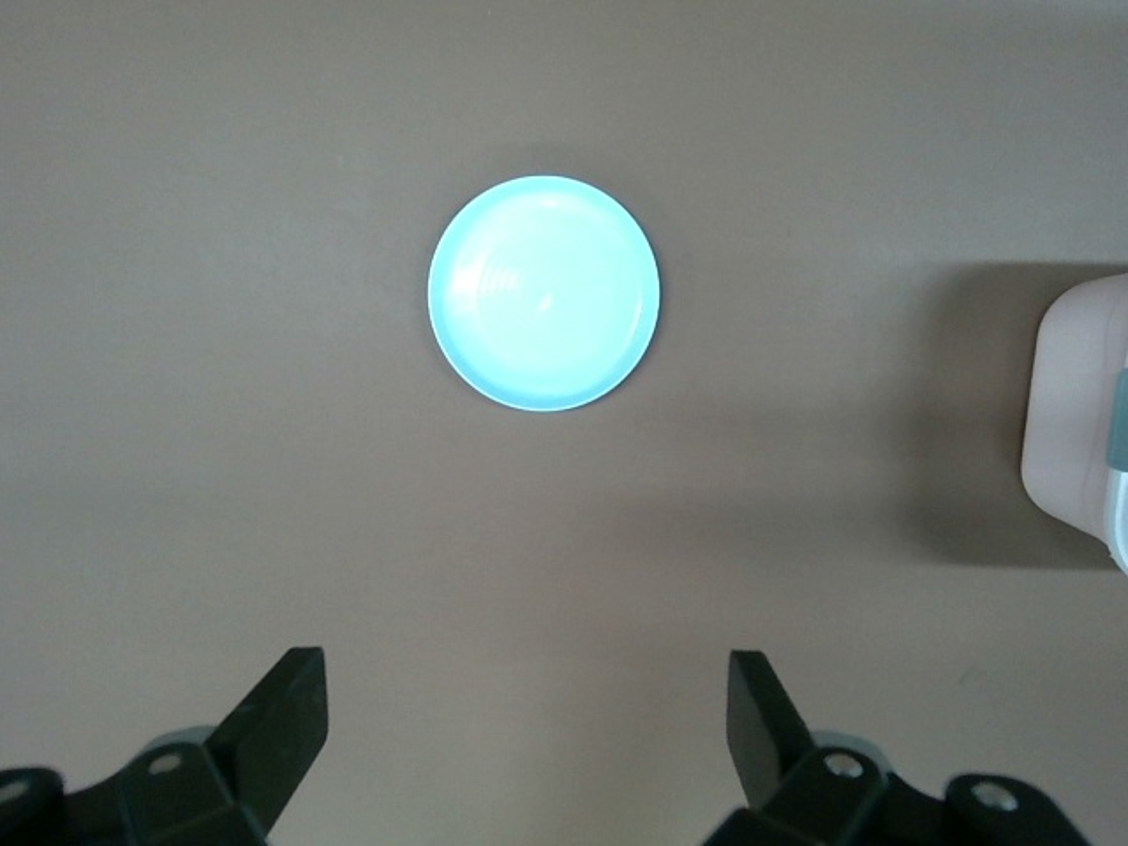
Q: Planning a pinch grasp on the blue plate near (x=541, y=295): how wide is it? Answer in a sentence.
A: In reality, the blue plate near (x=541, y=295) is 18.5 centimetres wide.
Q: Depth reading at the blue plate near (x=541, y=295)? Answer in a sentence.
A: The range from the camera to the blue plate near (x=541, y=295) is 56.0 centimetres.
